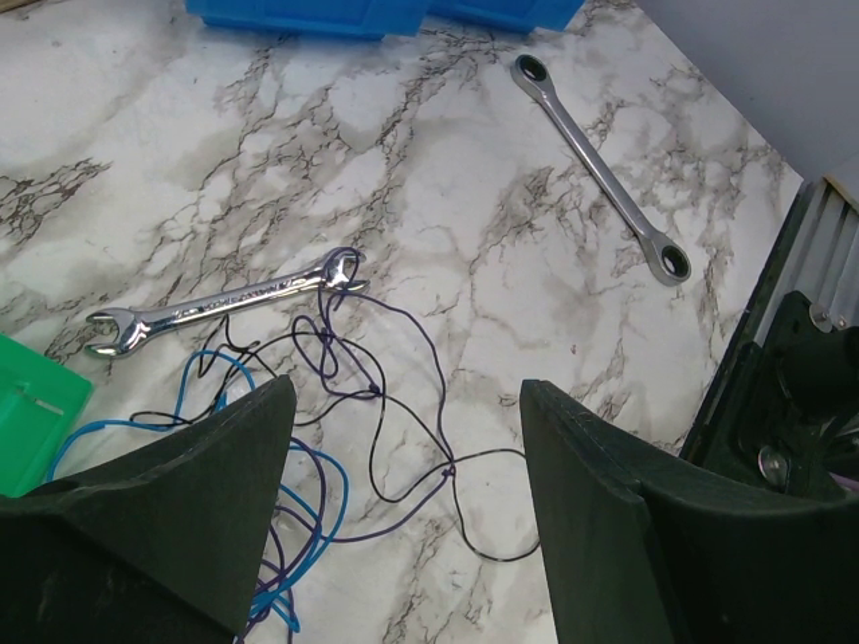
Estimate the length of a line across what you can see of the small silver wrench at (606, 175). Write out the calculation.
Actual size ≈ 23.2 cm
Opposite edges: (521, 57), (682, 281)
Size in pixels = √((682 - 521)² + (281 - 57)²) = 276 px
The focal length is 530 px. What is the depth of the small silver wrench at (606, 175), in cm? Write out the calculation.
Depth = focal length × actual size / size in pixels = 530 × 23.2 / 276 = 44.6 cm
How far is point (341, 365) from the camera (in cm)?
29.3
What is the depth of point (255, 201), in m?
0.307
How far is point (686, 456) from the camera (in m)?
0.372
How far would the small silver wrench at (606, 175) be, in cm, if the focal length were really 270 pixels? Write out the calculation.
Depth = focal length × actual size / size in pixels = 270 × 23.2 / 276 = 22.7 cm
